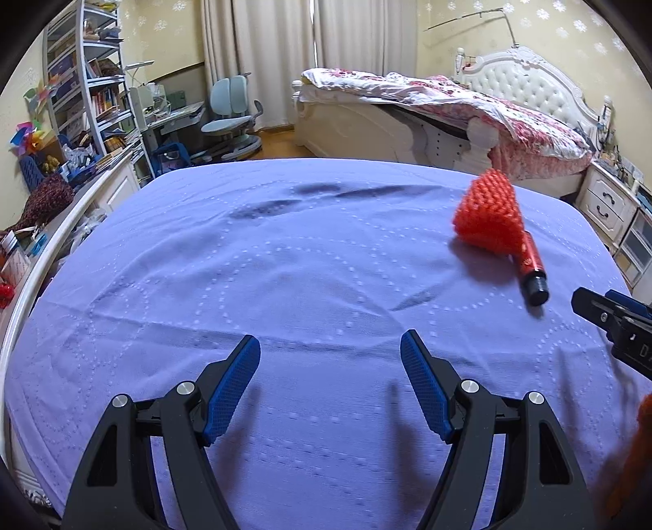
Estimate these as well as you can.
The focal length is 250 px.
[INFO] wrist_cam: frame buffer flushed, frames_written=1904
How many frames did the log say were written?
1904 frames
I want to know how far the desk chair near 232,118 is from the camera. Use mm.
1881
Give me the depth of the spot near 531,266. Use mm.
150
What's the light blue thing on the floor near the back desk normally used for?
sitting at a desk
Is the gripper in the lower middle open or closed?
It's open, with a wide gap between the blue pads.
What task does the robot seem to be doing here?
It looks set up to handle the red item on the table, but the exact task isn't clear.
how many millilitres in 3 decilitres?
300 mL
